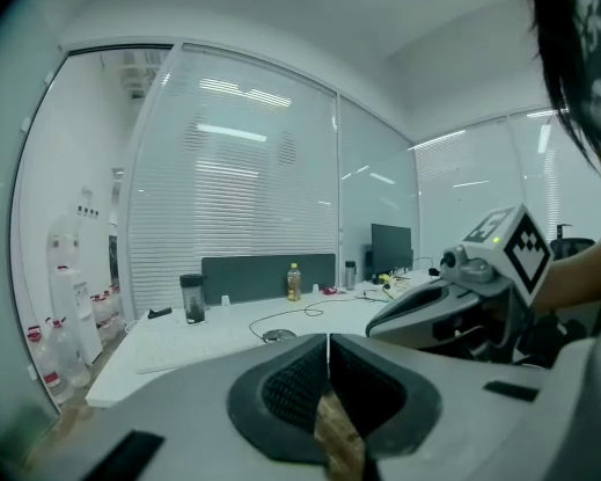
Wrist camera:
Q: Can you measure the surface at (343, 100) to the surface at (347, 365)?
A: Roughly 186.2 centimetres.
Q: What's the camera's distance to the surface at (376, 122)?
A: Roughly 152.2 centimetres.
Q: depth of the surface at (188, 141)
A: Roughly 81.1 centimetres.
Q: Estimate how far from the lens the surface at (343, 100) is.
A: Roughly 131.4 centimetres.
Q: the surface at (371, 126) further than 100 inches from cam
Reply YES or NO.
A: NO.
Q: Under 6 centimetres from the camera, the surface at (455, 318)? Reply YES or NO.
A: NO.
